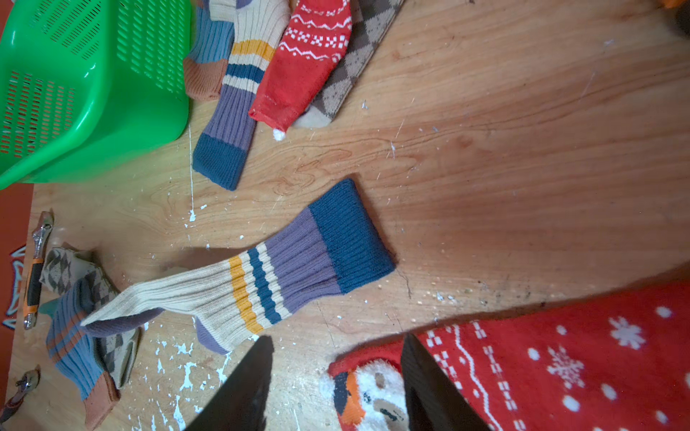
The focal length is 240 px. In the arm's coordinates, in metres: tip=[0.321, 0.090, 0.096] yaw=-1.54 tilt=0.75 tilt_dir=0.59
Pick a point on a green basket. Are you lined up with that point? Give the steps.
Green basket: at (101, 72)
Where the gripper would land if it went straight down: (393, 306)
Gap right in the image ≈ -0.209 m
Gap up in the image ≈ 0.169 m
Image right, in the arm's axes = (cos(yaw), sin(yaw)) = (cos(-1.54), sin(-1.54)) = (0.031, -1.000)
Image up, in the arm's axes = (-sin(yaw), cos(yaw)) = (1.000, 0.031)
Move = gap right * image right + gap up * image up = -0.209 * (0.031, -1.000) + 0.169 * (1.000, 0.031) = (0.163, 0.214) m
Goal = tip + move = (0.321, 0.090) + (0.163, 0.214) = (0.484, 0.304) m
Distance to move = sqrt(0.163^2 + 0.214^2) = 0.269 m
Lined up (within 0.02 m)? 0.269 >= 0.02, so no
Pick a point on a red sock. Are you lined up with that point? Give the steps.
Red sock: at (312, 47)
Where the gripper would land if it went straight down: (393, 306)
Gap right in the image ≈ -0.059 m
Gap up in the image ≈ 0.198 m
Image right, in the arm's axes = (cos(yaw), sin(yaw)) = (cos(-1.54), sin(-1.54)) = (0.031, -1.000)
Image up, in the arm's axes = (-sin(yaw), cos(yaw)) = (1.000, 0.031)
Move = gap right * image right + gap up * image up = -0.059 * (0.031, -1.000) + 0.198 * (1.000, 0.031) = (0.196, 0.065) m
Goal = tip + move = (0.321, 0.090) + (0.196, 0.065) = (0.517, 0.155) m
Distance to move = sqrt(0.196^2 + 0.065^2) = 0.206 m
Lined up (within 0.02 m)? 0.206 >= 0.02, so no
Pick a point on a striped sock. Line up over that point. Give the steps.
Striped sock: at (221, 148)
Where the gripper would land if it went straight down: (393, 306)
Gap right in the image ≈ -0.181 m
Gap up in the image ≈ 0.137 m
Image right, in the arm's axes = (cos(yaw), sin(yaw)) = (cos(-1.54), sin(-1.54)) = (0.031, -1.000)
Image up, in the arm's axes = (-sin(yaw), cos(yaw)) = (1.000, 0.031)
Move = gap right * image right + gap up * image up = -0.181 * (0.031, -1.000) + 0.137 * (1.000, 0.031) = (0.131, 0.185) m
Goal = tip + move = (0.321, 0.090) + (0.131, 0.185) = (0.452, 0.275) m
Distance to move = sqrt(0.131^2 + 0.185^2) = 0.227 m
Already lined up (within 0.02 m)? 0.227 >= 0.02, so no
